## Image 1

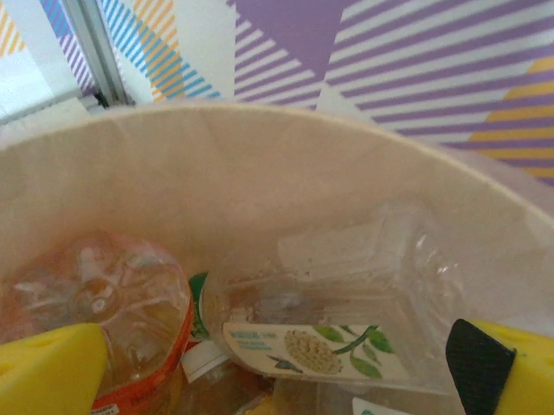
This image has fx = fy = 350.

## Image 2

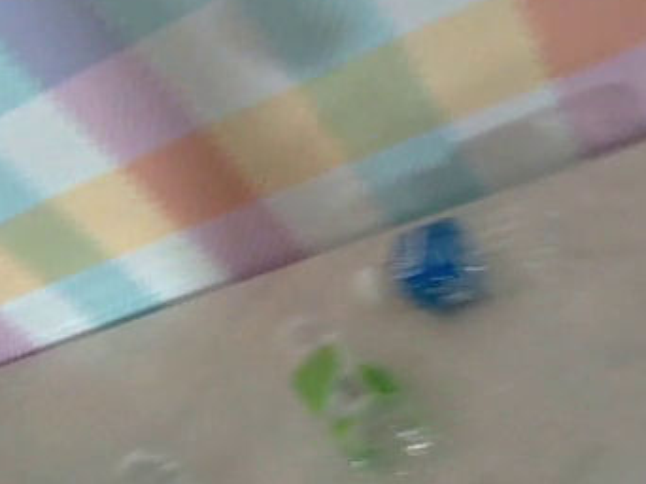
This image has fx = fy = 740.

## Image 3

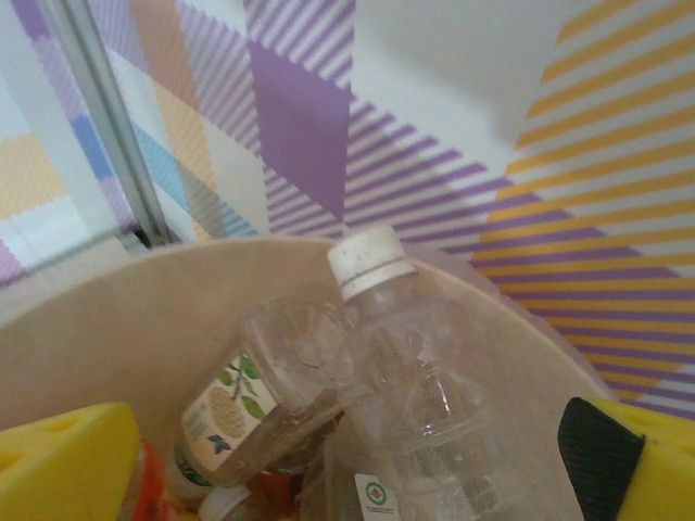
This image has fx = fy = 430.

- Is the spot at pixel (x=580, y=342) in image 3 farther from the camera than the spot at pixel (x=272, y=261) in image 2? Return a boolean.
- False
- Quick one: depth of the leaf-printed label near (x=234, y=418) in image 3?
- Approximately 18.8 centimetres.
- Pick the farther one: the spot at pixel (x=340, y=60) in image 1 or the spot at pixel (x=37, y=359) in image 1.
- The spot at pixel (x=340, y=60) in image 1.
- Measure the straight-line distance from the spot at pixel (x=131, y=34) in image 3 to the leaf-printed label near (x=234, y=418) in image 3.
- Approximately 35.8 centimetres.
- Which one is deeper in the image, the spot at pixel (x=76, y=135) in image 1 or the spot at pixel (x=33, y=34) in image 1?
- The spot at pixel (x=33, y=34) in image 1.
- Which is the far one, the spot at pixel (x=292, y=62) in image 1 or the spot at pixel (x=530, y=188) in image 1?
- The spot at pixel (x=292, y=62) in image 1.
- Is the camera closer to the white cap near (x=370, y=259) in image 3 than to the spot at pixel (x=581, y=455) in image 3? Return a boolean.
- False
